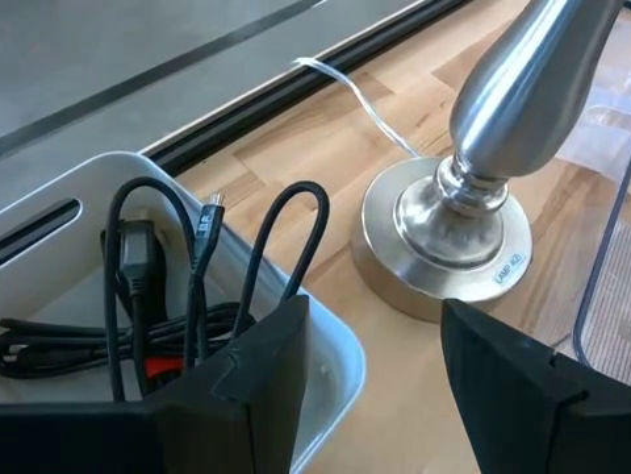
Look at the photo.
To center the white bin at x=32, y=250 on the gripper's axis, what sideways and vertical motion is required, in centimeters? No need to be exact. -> 18 centimeters left; 3 centimeters down
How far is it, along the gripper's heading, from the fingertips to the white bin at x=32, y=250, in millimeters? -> 125 millimeters
